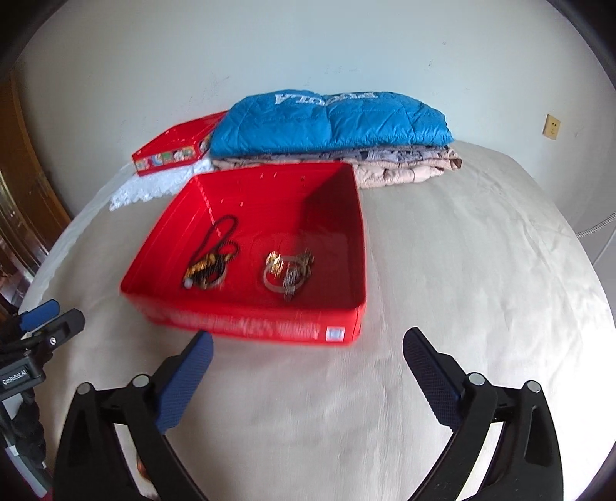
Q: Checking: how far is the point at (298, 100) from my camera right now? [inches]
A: I'd estimate 16.2 inches.
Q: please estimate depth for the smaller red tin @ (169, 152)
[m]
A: Maybe 0.449 metres.
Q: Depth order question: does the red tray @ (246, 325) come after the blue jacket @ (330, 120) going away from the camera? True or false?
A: False.
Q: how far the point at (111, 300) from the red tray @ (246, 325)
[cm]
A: About 25.4 centimetres, straight-line.
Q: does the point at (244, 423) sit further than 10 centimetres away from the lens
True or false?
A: True.
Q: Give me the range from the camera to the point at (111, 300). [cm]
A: Approximately 26.3 centimetres.
